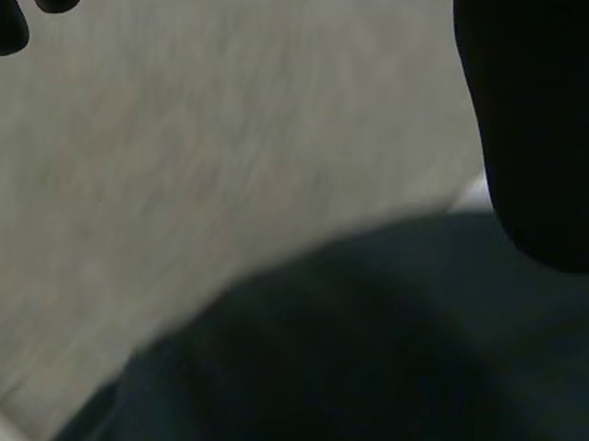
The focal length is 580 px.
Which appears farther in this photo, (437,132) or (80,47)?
(437,132)

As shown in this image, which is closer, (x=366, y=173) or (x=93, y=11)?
(x=93, y=11)

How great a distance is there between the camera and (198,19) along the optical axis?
492 millimetres

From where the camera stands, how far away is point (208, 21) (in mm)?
495

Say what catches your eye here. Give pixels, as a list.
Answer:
- navy garment (378, 401)

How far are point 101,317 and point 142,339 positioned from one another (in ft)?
0.14

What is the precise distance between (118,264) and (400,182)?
0.28 metres

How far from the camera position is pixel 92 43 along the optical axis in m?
0.47

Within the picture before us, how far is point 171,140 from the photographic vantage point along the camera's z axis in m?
0.51

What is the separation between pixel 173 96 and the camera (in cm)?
49.9

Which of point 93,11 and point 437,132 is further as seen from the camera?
point 437,132

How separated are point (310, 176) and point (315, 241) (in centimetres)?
6.2

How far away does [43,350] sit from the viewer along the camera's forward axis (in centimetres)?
51.1

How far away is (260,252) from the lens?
54.5 centimetres

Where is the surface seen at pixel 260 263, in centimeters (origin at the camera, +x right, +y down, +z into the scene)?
(-3.3, 4.0, 54.8)

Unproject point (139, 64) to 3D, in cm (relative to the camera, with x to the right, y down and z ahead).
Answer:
(-13.5, -13.6, 48.6)

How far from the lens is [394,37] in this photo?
1.772 ft

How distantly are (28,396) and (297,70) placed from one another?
386mm
